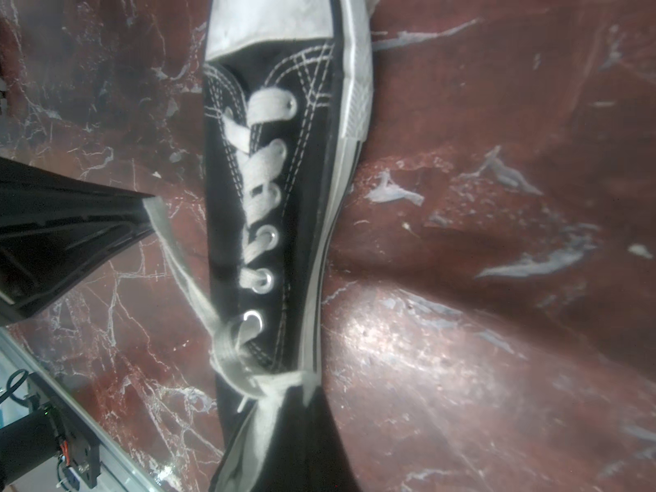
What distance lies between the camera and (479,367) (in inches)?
5.16

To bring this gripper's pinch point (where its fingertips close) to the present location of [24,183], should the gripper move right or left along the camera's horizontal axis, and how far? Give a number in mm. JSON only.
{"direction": "left", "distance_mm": 122}

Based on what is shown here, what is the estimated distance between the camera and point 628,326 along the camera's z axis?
0.109 m

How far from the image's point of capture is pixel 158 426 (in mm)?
259

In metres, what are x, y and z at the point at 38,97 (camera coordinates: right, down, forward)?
(-0.318, -0.152, 0.272)

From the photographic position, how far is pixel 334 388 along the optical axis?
0.541ft

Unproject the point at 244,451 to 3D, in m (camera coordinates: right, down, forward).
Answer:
(-0.041, 0.092, 0.131)

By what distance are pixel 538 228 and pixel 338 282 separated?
8.8 cm

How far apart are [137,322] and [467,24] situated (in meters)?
0.310

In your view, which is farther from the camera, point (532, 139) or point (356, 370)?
point (356, 370)

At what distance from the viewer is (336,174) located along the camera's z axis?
0.120 m

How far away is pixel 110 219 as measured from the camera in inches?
5.01

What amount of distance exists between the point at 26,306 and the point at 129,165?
13.6 cm

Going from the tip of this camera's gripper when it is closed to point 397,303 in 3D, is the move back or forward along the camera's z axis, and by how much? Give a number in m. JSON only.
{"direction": "forward", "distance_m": 0.046}

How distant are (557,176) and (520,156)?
1.4 centimetres

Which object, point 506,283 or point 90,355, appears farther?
point 90,355

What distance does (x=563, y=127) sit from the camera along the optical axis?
0.107 metres

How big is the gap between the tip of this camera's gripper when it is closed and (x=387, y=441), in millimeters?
88

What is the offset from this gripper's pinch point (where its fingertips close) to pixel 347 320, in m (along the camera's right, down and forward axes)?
(0.019, -0.011, 0.059)

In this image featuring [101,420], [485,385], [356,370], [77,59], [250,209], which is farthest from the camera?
[101,420]

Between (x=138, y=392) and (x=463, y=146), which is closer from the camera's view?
(x=463, y=146)

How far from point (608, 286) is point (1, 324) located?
0.257 metres

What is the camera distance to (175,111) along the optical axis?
18.6 cm

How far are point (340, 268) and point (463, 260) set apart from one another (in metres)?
0.058

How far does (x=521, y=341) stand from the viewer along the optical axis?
0.123m

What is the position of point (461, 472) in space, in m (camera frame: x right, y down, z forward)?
(0.063, 0.102, 0.142)

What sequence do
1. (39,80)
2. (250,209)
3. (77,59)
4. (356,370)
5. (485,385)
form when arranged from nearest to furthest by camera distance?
(250,209)
(485,385)
(356,370)
(77,59)
(39,80)
